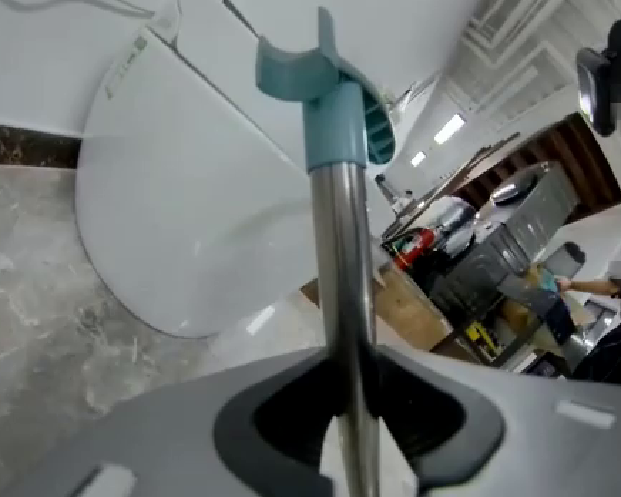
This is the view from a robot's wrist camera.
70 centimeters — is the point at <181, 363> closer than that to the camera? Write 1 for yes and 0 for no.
1

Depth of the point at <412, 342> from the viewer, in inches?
50.5 inches.

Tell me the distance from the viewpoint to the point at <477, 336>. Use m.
1.051 meters.

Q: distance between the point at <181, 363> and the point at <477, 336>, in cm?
149.9 centimeters.

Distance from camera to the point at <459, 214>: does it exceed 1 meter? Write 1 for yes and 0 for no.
1

